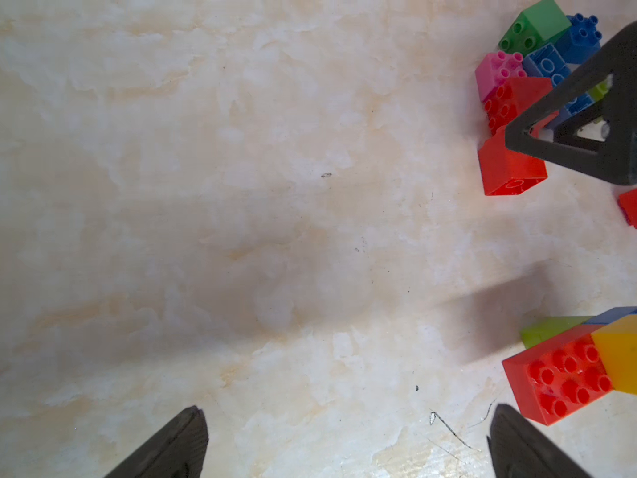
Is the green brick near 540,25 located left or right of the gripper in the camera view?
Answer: Right.
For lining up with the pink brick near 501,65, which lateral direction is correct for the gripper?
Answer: Right.
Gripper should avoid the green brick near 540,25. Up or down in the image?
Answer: Down.
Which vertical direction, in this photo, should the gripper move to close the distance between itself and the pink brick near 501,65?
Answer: Up.
